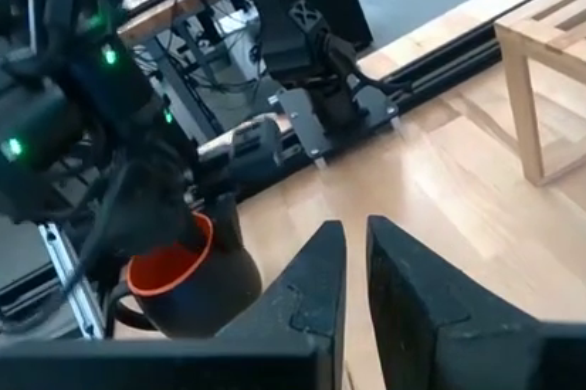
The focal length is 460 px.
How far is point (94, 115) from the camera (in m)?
0.294
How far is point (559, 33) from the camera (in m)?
0.297
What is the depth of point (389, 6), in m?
2.751
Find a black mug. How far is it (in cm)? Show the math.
Location: (193, 287)
Edges: (145, 316), (241, 247)
Span in pixels = sqrt((241 - 145)^2 + (316 - 247)^2) = 118 px
Physical span ≈ 9.8 cm
Depth = focal length * physical span / span in pixels = 460 * 9.8 / 118 = 38.2 cm
